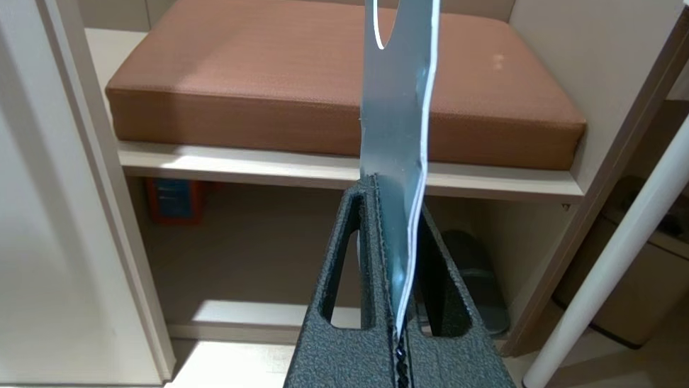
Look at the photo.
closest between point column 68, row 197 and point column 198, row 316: Point column 68, row 197
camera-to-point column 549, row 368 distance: 81 centimeters
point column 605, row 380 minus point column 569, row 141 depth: 22 centimeters
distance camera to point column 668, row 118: 62 centimeters
